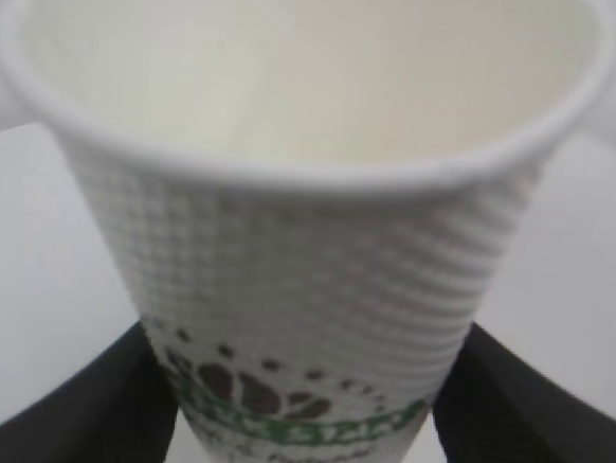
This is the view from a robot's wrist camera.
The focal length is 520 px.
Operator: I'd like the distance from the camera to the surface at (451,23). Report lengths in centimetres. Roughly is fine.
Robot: 9 centimetres
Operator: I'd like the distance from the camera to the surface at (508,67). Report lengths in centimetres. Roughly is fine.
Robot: 9 centimetres
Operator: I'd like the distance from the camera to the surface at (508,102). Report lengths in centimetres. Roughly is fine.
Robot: 9 centimetres
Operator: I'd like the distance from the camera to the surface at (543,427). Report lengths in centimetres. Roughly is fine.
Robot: 7 centimetres
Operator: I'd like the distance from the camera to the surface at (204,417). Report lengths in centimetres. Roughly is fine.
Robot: 9 centimetres
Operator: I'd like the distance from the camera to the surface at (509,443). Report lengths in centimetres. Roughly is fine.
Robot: 8 centimetres
